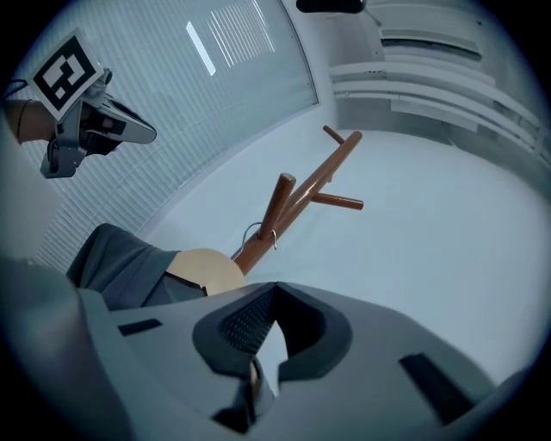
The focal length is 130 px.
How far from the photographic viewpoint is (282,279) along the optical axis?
1.271 ft

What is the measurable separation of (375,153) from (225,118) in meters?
0.75

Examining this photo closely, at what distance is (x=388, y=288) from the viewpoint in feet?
0.85

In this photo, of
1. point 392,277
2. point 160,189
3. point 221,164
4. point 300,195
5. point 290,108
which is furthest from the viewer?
point 290,108

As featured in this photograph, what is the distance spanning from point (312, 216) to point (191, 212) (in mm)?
436

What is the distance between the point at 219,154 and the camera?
1.407 ft

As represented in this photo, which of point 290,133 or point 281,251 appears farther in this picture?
point 290,133

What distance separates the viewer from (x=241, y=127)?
1.461ft

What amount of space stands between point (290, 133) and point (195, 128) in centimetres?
44.6

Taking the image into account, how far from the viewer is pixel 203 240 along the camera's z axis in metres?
0.45

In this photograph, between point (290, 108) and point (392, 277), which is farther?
point (290, 108)

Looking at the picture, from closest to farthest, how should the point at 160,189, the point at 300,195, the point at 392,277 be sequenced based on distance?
the point at 300,195
the point at 392,277
the point at 160,189

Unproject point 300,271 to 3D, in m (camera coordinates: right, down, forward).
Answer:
(0.072, 0.167, 0.385)

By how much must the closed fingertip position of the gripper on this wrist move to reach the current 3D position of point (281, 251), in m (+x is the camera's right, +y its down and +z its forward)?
(0.021, 0.063, 0.333)

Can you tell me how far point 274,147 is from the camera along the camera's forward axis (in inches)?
22.14

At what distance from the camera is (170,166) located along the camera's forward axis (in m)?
0.33

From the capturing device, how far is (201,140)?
373mm

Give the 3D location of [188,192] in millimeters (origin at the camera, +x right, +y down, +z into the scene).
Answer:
(-298, -88, 388)

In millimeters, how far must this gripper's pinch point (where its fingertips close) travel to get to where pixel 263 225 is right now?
73

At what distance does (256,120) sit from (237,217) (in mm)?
426

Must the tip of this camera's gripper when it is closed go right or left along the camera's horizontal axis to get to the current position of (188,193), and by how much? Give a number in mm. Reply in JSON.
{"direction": "left", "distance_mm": 291}

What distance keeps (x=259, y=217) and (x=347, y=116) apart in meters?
1.20

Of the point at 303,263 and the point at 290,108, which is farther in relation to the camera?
the point at 290,108

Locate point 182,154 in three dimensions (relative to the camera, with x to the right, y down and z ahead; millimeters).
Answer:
(-311, -209, 346)

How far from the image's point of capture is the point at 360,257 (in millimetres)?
340

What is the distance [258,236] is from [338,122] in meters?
1.15

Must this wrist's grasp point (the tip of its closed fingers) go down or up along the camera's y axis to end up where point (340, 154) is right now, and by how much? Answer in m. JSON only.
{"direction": "up", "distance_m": 0.195}
